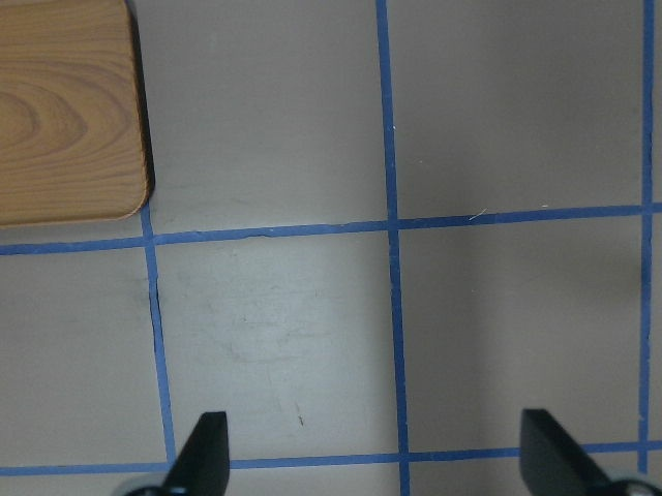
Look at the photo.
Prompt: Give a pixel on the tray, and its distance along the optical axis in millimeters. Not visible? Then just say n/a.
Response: <62, 115>, 461 mm

